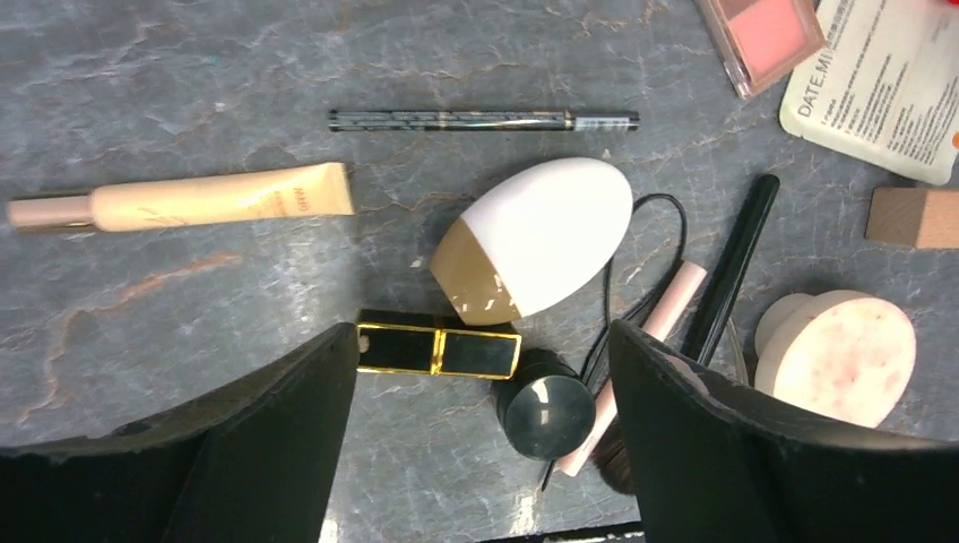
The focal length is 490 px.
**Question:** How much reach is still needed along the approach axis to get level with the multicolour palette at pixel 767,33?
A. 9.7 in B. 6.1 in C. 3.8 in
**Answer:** B

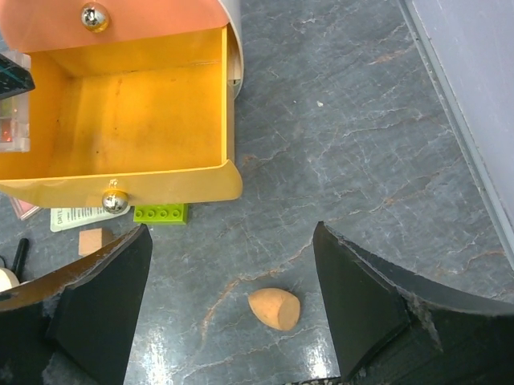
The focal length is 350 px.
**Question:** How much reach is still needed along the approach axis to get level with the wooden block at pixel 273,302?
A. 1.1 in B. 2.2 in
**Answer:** B

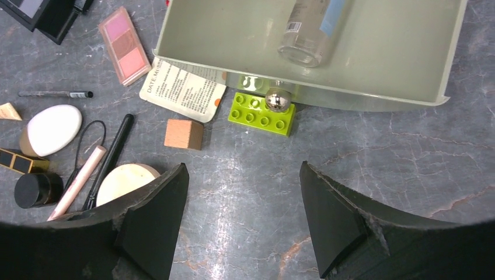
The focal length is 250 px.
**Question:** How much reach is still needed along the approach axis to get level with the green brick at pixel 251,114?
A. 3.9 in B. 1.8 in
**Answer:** A

